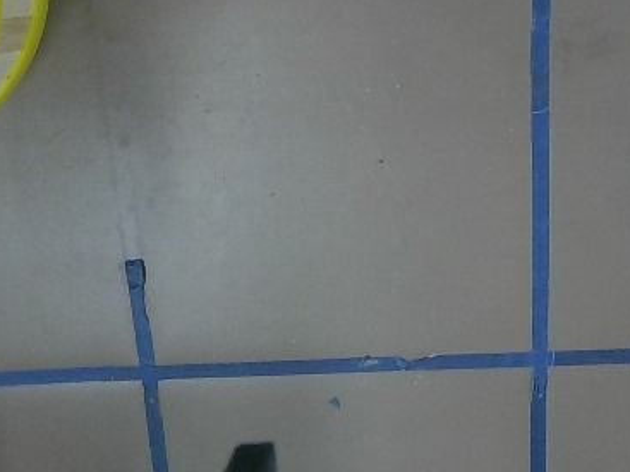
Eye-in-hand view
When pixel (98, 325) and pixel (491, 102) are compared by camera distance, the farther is pixel (98, 325).
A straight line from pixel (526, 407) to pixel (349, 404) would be 11.1 cm long.
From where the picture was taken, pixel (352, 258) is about 48.3 cm away.
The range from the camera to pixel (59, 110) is 47.8 cm.
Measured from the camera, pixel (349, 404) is 51.2 cm away.
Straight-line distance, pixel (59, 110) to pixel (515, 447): 34.5 cm.
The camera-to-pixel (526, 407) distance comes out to 49.8 cm.
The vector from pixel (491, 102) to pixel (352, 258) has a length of 12.5 cm.
